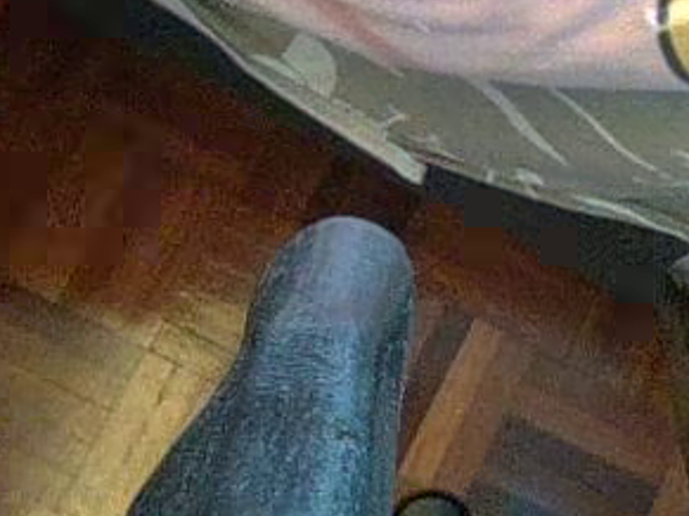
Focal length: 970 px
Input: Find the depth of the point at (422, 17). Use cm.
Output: 30.7 centimeters
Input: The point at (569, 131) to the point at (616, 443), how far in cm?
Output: 38.3 centimeters
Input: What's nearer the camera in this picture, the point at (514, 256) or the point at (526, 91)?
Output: the point at (526, 91)
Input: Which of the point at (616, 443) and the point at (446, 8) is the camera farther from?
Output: the point at (616, 443)
